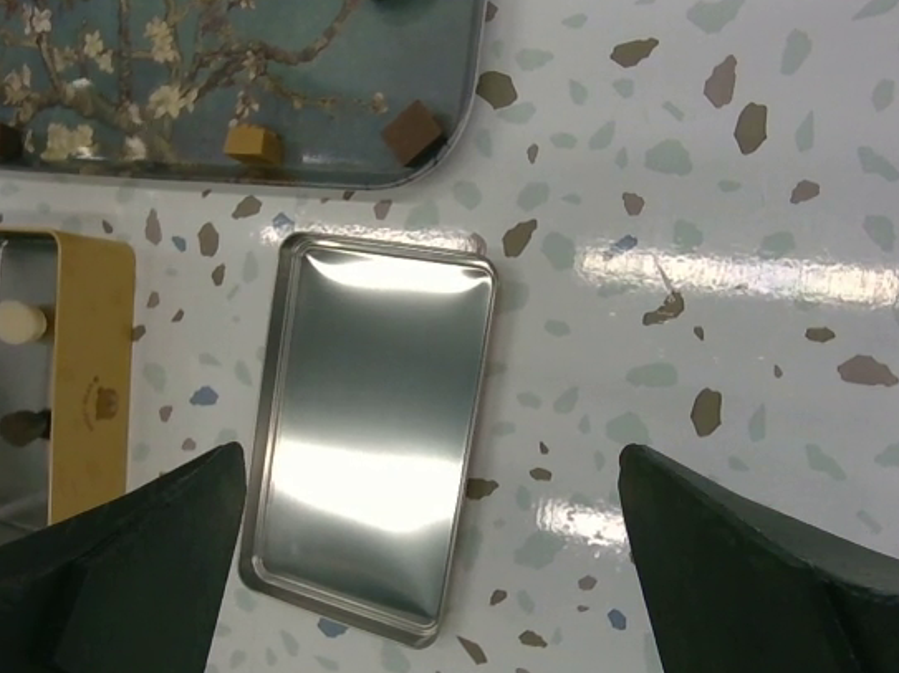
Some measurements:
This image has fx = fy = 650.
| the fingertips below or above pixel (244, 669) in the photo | Above. |
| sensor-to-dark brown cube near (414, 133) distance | 29.5 centimeters. |
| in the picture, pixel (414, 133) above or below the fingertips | Above. |
